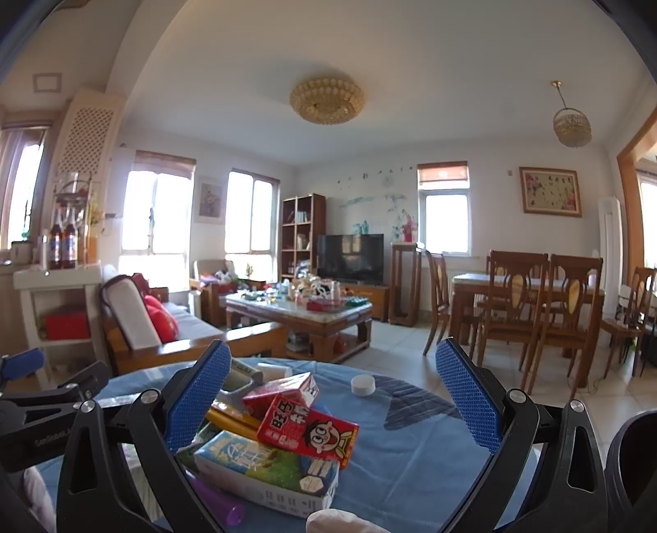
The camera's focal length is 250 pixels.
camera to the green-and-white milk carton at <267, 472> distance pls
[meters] 0.17m.
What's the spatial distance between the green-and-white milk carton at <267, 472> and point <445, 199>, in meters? 3.97m.
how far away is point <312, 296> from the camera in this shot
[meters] 2.43m.
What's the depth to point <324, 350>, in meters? 1.96m.
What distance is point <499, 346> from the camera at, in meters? 2.26m.
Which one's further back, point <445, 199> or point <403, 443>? Point <445, 199>.
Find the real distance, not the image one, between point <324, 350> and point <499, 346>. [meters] 1.95m.
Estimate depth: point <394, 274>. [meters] 3.58m.
